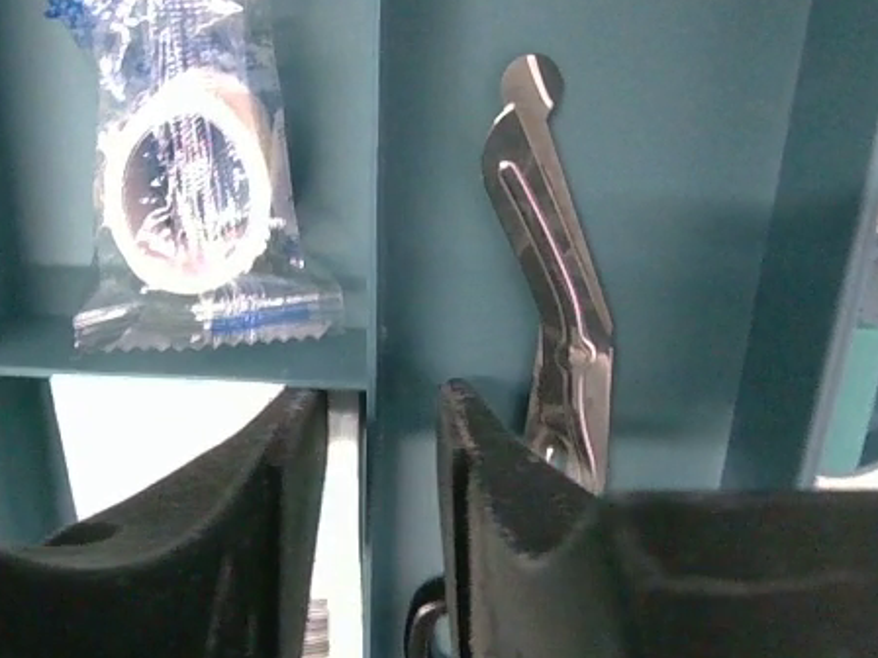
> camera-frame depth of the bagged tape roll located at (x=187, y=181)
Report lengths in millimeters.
122 mm
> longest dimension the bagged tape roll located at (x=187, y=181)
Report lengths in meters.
0.038 m
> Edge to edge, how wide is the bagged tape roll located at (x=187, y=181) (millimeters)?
27 mm
